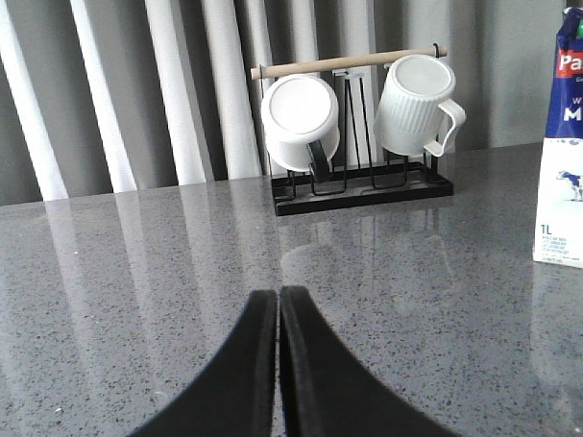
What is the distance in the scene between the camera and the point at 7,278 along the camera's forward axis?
499mm

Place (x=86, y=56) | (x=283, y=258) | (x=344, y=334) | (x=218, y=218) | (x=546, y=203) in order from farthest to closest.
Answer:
(x=86, y=56)
(x=218, y=218)
(x=283, y=258)
(x=546, y=203)
(x=344, y=334)

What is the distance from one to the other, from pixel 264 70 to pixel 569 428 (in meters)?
0.484

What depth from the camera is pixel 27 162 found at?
2.576 ft

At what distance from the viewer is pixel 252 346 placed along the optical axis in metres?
0.085

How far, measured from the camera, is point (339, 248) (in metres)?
0.482

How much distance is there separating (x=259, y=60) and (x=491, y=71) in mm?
380

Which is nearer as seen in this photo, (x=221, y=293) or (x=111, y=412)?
(x=111, y=412)

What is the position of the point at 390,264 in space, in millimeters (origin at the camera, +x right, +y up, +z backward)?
(91, -42, -436)

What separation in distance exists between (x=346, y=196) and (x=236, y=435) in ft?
1.853

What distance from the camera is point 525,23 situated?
73.6cm

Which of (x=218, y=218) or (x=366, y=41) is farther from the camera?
(x=366, y=41)

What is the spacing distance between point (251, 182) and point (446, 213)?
33.0 cm

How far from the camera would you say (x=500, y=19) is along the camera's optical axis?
74.1cm

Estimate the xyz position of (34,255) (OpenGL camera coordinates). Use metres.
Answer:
(-0.298, -0.043, -0.550)

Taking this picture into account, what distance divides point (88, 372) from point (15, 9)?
1.942ft

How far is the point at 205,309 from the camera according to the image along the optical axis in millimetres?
393

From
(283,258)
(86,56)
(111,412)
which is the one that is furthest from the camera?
(86,56)

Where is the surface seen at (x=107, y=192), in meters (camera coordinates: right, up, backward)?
(-0.318, 0.045, -0.811)

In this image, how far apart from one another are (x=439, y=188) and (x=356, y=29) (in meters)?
0.298

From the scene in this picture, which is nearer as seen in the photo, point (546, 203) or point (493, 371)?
point (493, 371)

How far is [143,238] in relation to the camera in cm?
56.6

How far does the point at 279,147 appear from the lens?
554 millimetres
